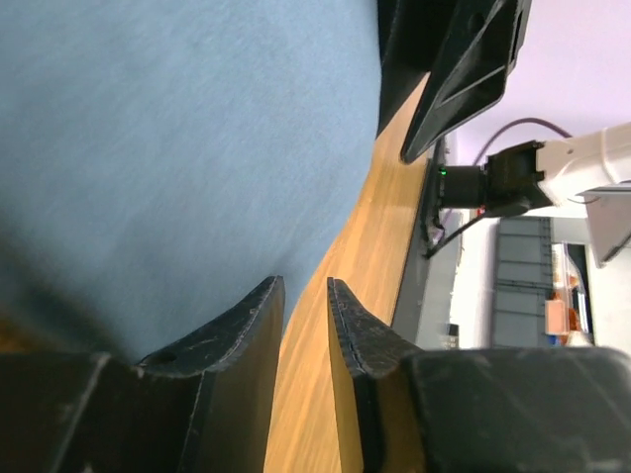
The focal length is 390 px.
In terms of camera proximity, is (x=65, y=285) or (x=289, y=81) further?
(x=289, y=81)

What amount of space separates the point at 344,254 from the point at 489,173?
379 mm

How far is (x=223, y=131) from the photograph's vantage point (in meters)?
0.126

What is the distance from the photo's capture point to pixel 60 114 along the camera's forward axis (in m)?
0.081

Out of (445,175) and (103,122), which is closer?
(103,122)

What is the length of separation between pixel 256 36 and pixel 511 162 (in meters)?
0.455

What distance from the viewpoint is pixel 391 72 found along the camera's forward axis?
9.38 inches

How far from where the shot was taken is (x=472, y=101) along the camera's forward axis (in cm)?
24.5

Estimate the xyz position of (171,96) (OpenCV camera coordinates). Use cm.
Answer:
(-3.9, -3.8, 10.6)

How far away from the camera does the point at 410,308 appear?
44.7 centimetres

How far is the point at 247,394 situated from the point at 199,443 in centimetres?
2.6

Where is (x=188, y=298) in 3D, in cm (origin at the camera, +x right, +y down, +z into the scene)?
(-3.7, 1.8, 11.4)

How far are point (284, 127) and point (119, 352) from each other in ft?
0.338

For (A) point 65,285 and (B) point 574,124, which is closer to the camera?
(A) point 65,285

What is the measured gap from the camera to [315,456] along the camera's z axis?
0.210 meters

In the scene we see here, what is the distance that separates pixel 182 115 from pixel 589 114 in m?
0.854

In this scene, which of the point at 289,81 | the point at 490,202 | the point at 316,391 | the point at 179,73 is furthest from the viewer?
the point at 490,202

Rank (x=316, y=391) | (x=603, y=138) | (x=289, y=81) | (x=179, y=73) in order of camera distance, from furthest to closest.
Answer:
(x=603, y=138), (x=316, y=391), (x=289, y=81), (x=179, y=73)

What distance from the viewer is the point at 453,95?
233mm

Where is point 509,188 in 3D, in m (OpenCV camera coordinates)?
(0.248, -0.061, 0.492)

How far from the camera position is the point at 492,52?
22.8cm

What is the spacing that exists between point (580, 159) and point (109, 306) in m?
0.510

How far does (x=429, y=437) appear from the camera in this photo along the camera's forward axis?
0.030 m
